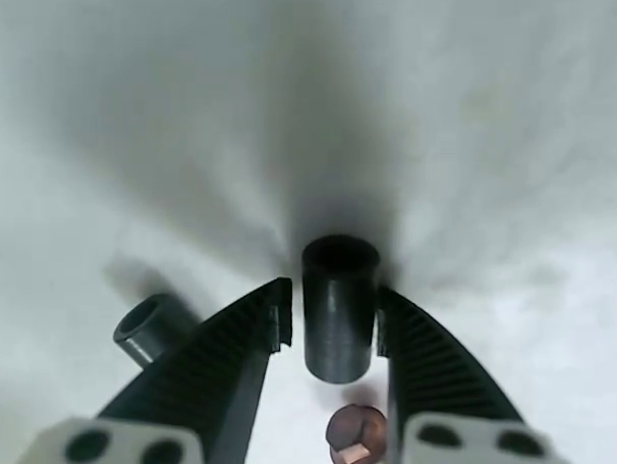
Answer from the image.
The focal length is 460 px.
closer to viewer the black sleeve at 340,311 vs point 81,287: The black sleeve at 340,311.
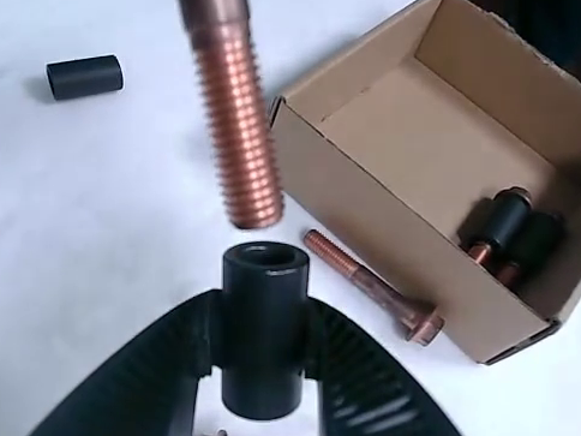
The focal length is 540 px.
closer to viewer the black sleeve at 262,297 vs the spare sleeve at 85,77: The black sleeve.
